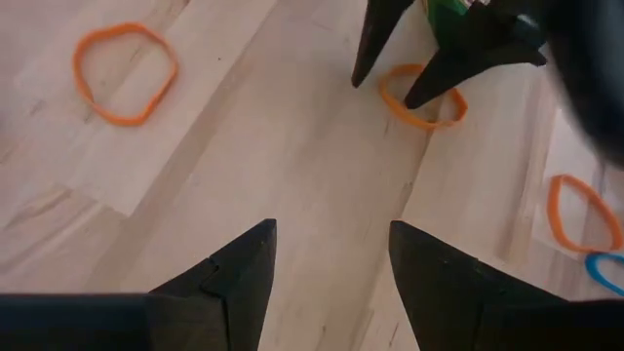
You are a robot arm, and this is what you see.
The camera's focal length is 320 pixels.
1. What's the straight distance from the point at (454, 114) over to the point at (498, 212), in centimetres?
7.5
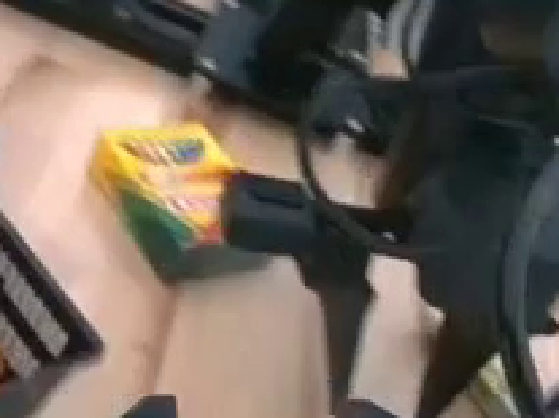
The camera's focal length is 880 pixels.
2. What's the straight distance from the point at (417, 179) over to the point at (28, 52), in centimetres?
31.1
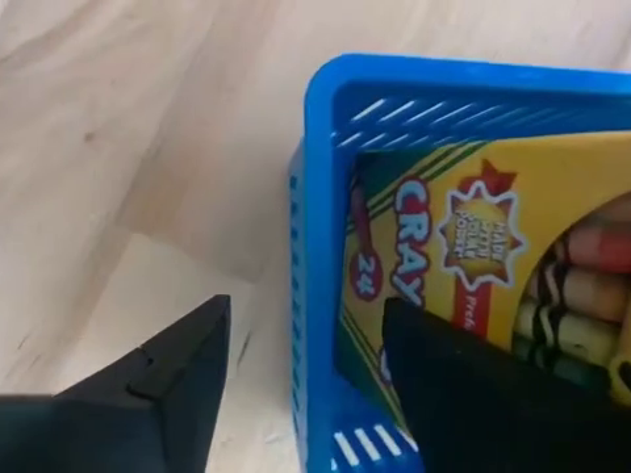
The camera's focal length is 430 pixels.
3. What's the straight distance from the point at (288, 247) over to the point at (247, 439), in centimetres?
6.1
